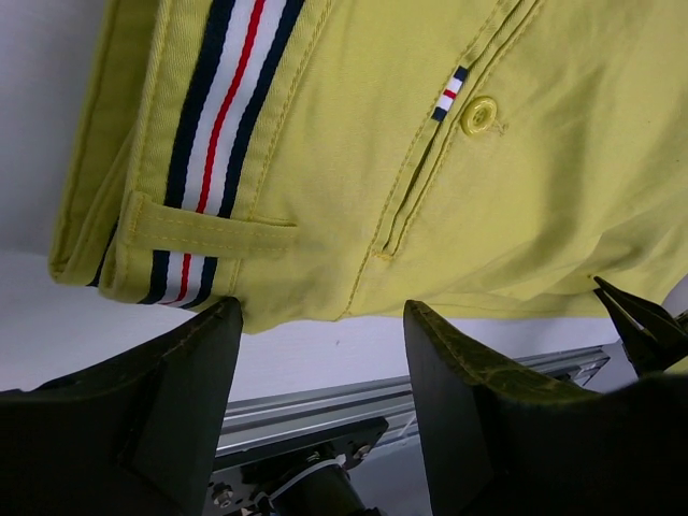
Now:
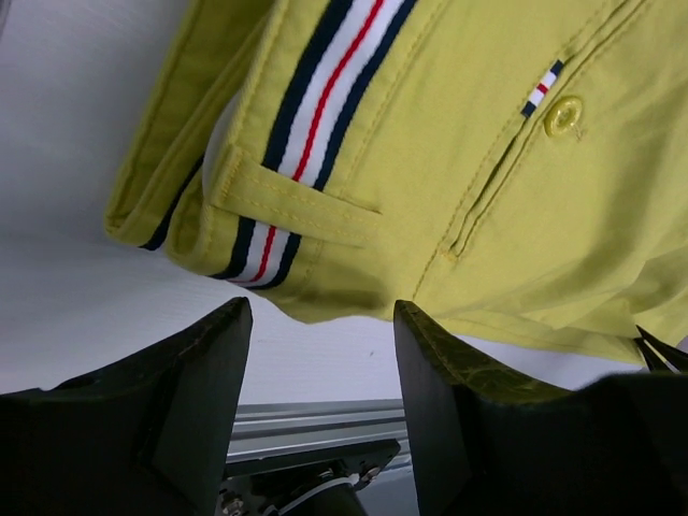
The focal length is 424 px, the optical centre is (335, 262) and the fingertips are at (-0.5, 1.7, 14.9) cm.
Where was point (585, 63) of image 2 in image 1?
[490, 66]
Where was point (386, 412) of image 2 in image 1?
[367, 393]
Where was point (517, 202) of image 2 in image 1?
[446, 199]
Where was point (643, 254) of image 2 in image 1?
[588, 231]
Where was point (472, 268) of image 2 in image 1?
[410, 264]
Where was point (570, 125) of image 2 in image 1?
[489, 122]
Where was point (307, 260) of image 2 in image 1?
[229, 276]
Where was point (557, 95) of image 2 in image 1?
[468, 97]
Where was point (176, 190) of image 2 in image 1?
[110, 230]
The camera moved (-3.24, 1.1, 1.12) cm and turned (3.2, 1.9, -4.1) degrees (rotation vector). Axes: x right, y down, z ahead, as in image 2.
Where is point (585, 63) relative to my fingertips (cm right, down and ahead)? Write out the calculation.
Same point in image 1: (490, 66)
Lens distortion: small
Without the rotation = (490, 66) rotated by (-3.2, -1.9, 4.1) degrees = (483, 107)
Disparity in x = 483 - 585 = -102 px
Pixels from centre = 483 - 335 = 148 px
Depth = (focal length · move right - pixels from centre · move ahead) / disparity = (424 · (-3.24) - 148 · 1.12) / (-102) = (-1373.76 - 165.76) / (-102) = -1539.52 / (-102) = 15.1 cm
Right of the camera = (x - centre x) · depth / focal length = (585 - 335) · 15.1 / 424 = 8.9 cm
Down from the camera = (y - centre y) · depth / focal length = (63 - 262) · 15.1 / 424 = -7.1 cm
From the fingertips = (right, down, depth) - fingertips = (8.9, -7.1, 15.1) - (-0.5, 1.7, 14.9) = (9.4, -8.8, 0.2) cm
Would the fingertips close on that exact spot? no
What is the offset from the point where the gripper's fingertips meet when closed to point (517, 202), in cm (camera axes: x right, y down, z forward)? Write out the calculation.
Same point in image 1: (446, 199)
Lens distortion: small
Without the rotation = (446, 199) rotated by (-3.2, -1.9, 4.1) degrees = (434, 231)
Disparity in x = 434 - 517 = -83 px
Pixels from centre = 434 - 335 = 99 px
Depth = (focal length · move right - pixels from centre · move ahead) / disparity = (424 · (-3.24) - 99 · 1.12) / (-83) = (-1373.76 - 110.88) / (-83) = -1484.64 / (-83) = 17.9 cm
Right of the camera = (x - centre x) · depth / focal length = (517 - 335) · 17.9 / 424 = 7.7 cm
Down from the camera = (y - centre y) · depth / focal length = (202 - 262) · 17.9 / 424 = -2.5 cm
From the fingertips = (right, down, depth) - fingertips = (7.7, -2.5, 17.9) - (-0.5, 1.7, 14.9) = (8.2, -4.2, 3.0) cm
Would the fingertips close on that exact spot? no
